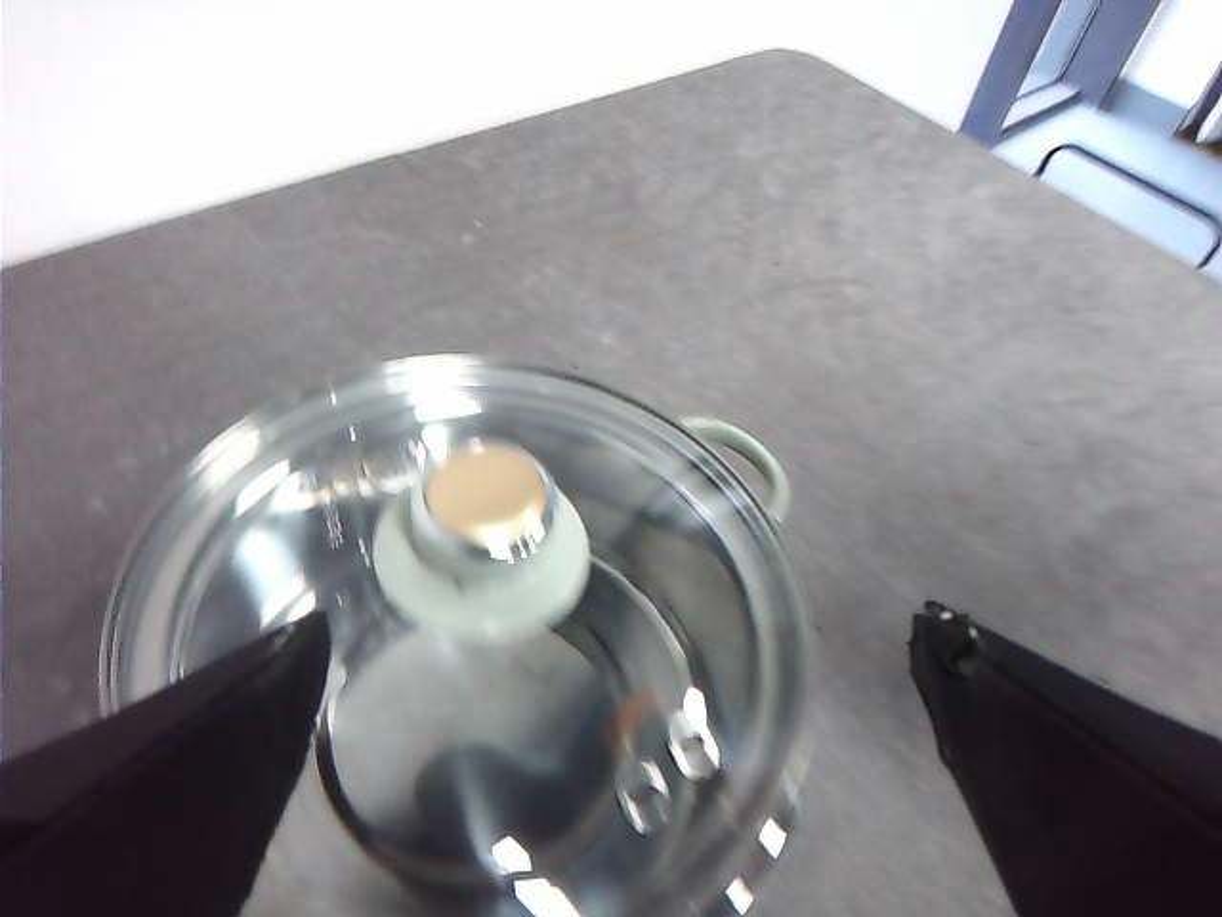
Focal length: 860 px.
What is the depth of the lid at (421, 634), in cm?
30.8
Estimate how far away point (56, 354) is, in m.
0.556
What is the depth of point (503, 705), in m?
0.387
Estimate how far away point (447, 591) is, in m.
0.283
